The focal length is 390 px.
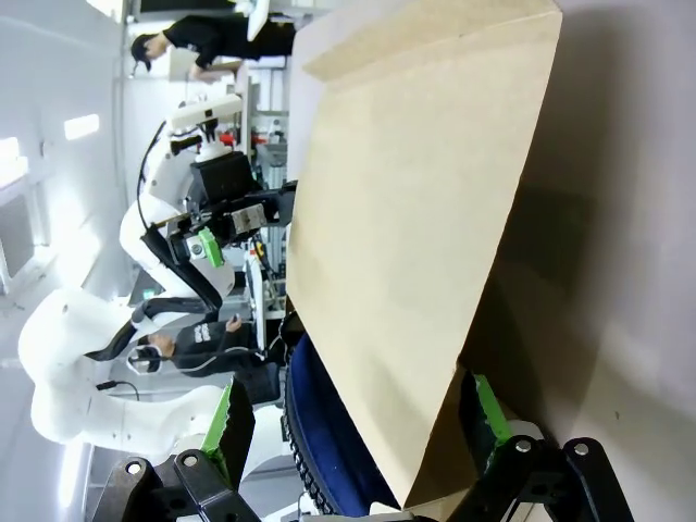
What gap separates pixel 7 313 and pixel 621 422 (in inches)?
116.14

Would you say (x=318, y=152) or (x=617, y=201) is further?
(x=318, y=152)

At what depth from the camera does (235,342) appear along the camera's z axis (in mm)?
2619

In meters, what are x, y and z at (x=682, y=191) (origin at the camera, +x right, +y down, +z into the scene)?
(0.118, -0.028, 0.102)

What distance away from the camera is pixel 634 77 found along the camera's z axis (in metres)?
0.11

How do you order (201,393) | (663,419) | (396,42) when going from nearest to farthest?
(663,419), (396,42), (201,393)

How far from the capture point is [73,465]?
2.45 metres

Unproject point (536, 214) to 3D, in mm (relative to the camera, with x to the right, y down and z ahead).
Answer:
(94, -28, 181)

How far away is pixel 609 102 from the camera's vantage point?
0.13 m

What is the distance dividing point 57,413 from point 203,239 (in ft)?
2.08

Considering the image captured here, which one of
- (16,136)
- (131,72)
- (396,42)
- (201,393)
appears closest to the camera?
(396,42)

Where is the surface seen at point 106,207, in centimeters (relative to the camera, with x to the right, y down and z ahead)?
(-303.8, -80.1, 432.6)

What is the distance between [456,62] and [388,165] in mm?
54

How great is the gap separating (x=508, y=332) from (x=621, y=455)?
0.313 feet

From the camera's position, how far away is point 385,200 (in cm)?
16.9

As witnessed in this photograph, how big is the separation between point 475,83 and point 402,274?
0.08 m

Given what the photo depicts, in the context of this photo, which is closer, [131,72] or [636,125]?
[636,125]

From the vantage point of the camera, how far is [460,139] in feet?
0.43

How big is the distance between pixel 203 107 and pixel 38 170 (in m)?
3.20

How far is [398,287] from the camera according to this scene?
5.94 inches

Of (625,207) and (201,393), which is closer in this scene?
(625,207)

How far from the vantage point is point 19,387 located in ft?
6.37

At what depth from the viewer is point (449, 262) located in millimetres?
124
